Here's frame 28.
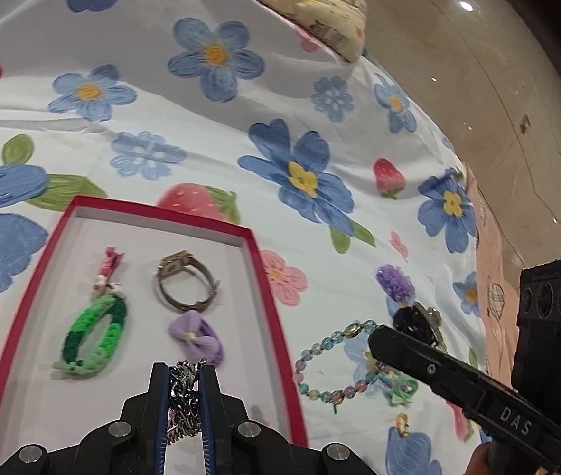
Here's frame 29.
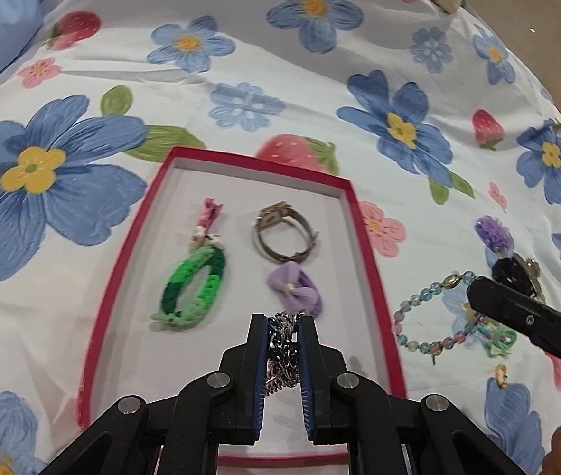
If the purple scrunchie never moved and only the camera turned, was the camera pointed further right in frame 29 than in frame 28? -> no
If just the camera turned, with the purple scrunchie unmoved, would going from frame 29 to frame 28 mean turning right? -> yes
